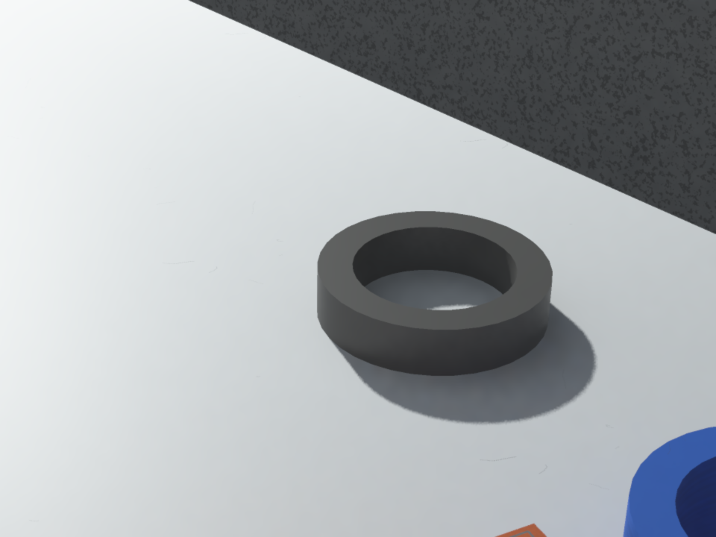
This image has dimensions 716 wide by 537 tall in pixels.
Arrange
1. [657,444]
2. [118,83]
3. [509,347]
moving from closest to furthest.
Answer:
1. [657,444]
2. [509,347]
3. [118,83]

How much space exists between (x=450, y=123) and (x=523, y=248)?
192mm

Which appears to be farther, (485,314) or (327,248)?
(327,248)

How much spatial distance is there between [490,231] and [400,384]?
0.356ft

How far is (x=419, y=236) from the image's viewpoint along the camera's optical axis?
30.00 inches

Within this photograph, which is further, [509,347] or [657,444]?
[509,347]

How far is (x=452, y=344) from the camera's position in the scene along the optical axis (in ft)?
2.246

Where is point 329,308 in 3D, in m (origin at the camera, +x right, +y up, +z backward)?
(-0.013, -0.018, -0.709)

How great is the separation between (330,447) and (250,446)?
1.30 inches

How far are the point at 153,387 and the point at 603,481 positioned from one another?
0.641 feet

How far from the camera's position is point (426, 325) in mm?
683

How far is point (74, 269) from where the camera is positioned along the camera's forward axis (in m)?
0.764

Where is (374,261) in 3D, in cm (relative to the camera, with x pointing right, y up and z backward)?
(0.8, 0.3, -75.6)

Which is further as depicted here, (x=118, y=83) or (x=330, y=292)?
(x=118, y=83)

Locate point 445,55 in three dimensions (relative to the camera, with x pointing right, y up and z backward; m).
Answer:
(0.071, 0.173, -1.279)

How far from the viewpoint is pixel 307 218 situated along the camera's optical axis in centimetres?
81.4

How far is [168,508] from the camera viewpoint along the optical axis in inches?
24.00

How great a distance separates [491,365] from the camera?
2.285 ft

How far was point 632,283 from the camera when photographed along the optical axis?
765 mm

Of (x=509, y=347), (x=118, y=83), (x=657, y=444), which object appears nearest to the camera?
(x=657, y=444)

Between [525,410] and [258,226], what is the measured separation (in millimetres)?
200

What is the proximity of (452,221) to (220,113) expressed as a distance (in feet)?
0.701

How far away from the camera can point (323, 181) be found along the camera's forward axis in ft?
2.792
